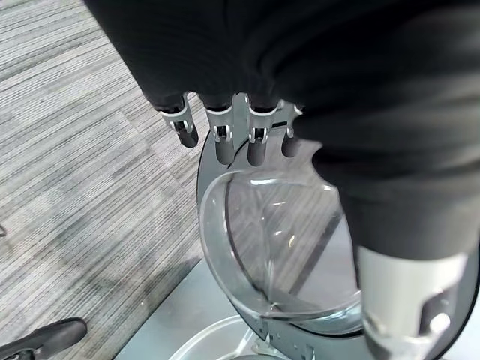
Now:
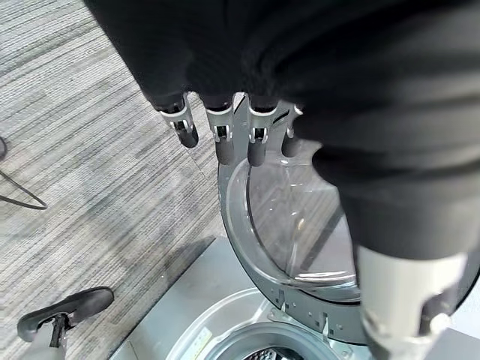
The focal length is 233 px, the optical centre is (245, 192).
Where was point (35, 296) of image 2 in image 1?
out of view
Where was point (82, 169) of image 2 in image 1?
[52, 191]
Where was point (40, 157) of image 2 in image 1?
[6, 181]
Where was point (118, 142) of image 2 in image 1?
[93, 162]
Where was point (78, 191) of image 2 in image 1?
[47, 215]
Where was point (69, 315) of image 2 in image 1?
[35, 351]
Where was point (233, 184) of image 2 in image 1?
[207, 206]
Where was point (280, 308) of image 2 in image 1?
[264, 339]
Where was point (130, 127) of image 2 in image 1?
[106, 147]
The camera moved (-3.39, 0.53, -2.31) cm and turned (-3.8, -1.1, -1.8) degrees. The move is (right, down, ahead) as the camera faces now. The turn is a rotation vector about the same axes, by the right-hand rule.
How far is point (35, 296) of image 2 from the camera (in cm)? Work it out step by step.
Match in image 1: out of view, so can't triangulate
Estimated depth ≈ 50.0 cm
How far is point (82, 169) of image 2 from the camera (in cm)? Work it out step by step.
Match in image 1: (52, 191)
Lens distortion: small
With the camera's turn undone = (52, 191) rotated by (3.8, 1.1, 1.8) degrees = (59, 170)
Disparity in x = 59 − 82 = -23 px
Pixels from centre = 59 − 245 = -186 px
Depth = (focal length × move right − pixels from centre × move ahead) ÷ disparity = (233 × (-3.39) − (-186) × (-2.31)) ÷ (-23) = (-789.87 − 429.66) ÷ (-23) = -1219.53 ÷ (-23) = 53.0 cm
